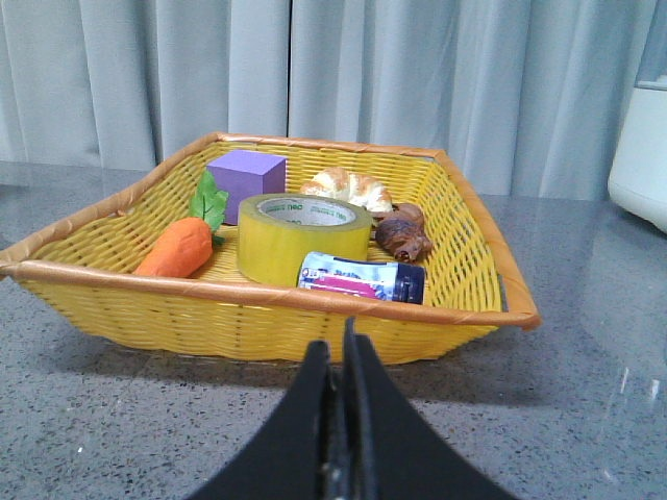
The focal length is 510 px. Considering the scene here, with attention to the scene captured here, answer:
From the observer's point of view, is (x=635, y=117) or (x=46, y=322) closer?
(x=46, y=322)

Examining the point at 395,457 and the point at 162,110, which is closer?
the point at 395,457

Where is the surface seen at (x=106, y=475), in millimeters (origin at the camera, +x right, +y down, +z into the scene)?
(-98, 104, 227)

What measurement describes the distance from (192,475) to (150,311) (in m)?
0.086

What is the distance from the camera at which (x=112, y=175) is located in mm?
749

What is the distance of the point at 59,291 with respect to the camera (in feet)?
0.890

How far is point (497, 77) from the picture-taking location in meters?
0.710

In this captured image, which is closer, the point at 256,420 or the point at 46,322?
the point at 256,420

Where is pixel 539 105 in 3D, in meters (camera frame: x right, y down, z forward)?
(0.297, -0.188, 0.735)

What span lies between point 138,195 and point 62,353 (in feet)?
0.552

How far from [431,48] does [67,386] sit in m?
0.624

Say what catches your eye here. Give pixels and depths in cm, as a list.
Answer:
- small packet [362,281]: 31.5 cm
- tan croissant [346,188]: 51.5 cm
- purple cube [246,170]: 49.0 cm
- tape [302,238]: 37.7 cm
- green leaf [210,201]: 46.2 cm
- toy carrot [178,246]: 38.8 cm

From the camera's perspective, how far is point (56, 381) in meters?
0.287

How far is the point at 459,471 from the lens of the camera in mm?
66

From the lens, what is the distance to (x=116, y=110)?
2.473 ft

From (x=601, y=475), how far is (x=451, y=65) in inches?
23.80

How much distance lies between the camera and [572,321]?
1.277ft

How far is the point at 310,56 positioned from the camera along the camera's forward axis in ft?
2.361
